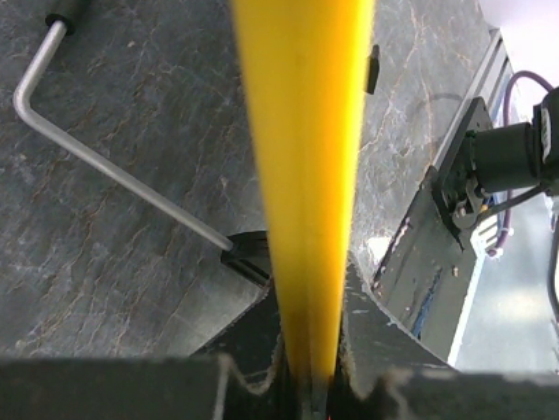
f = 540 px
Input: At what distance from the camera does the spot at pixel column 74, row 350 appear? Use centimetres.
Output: 19.2 cm.
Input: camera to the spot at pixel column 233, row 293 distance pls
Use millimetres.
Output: 255 mm.
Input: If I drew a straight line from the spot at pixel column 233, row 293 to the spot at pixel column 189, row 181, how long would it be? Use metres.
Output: 0.056 m.
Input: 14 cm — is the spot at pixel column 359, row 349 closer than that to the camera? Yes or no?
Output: Yes.
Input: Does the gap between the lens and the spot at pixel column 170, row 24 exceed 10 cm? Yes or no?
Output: Yes.
